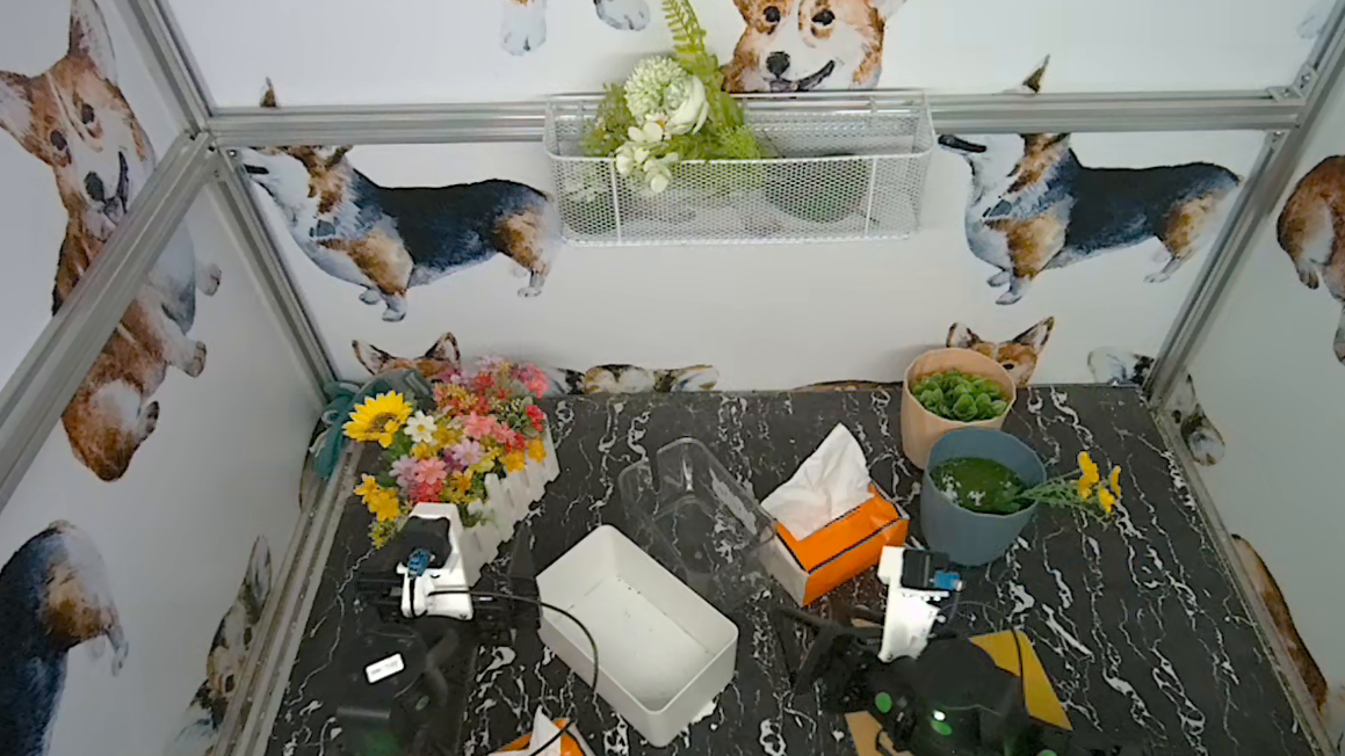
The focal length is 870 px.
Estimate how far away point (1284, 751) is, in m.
0.904
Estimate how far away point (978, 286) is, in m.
1.144
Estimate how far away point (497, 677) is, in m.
0.968
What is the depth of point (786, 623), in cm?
72.9
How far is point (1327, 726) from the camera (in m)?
0.968
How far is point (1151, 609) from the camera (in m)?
1.019
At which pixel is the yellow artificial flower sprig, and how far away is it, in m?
(1092, 487), 0.934 m
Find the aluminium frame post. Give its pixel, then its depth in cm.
(1210, 310), 113.9 cm
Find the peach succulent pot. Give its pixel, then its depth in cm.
(942, 391), 106.8 cm
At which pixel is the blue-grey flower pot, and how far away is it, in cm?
(981, 488), 103.7 cm
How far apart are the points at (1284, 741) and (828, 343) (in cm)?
71.5
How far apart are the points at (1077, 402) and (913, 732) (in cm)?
75.7
